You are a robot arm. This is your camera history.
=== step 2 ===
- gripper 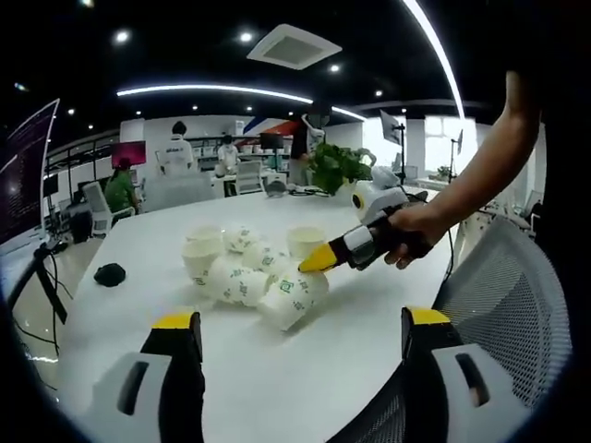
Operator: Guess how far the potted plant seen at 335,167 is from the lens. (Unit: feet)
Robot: 2.7 ft
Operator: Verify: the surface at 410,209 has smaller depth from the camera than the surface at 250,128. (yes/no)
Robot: yes
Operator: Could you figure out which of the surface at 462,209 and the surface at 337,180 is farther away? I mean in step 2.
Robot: the surface at 337,180
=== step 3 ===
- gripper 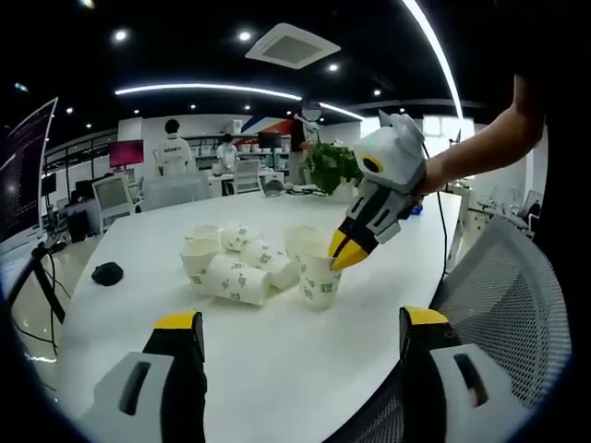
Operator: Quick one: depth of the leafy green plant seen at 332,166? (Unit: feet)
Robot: 2.7 ft
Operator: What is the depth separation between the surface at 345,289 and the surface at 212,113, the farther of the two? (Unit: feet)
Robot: 14.0 ft
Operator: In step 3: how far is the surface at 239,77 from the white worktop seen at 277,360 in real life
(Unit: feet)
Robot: 14.5 ft
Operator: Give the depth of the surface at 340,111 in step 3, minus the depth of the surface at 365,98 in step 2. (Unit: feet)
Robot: 2.7 ft
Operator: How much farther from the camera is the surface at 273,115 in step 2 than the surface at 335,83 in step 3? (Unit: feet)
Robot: 6.7 ft
